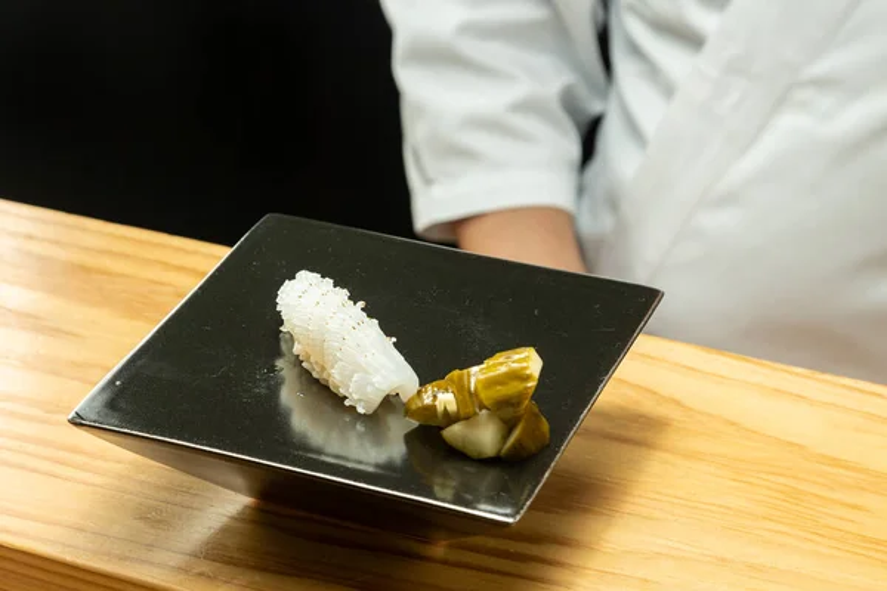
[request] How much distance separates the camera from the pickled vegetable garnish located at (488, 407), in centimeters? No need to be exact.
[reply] 58
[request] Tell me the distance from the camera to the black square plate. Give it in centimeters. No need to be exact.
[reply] 59
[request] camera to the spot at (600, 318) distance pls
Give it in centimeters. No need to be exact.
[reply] 66
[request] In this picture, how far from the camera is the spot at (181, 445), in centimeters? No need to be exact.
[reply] 57
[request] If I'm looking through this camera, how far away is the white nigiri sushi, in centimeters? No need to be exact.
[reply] 61
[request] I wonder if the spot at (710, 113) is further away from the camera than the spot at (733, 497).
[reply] yes
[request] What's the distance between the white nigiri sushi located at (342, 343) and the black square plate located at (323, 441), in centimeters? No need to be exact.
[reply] 4
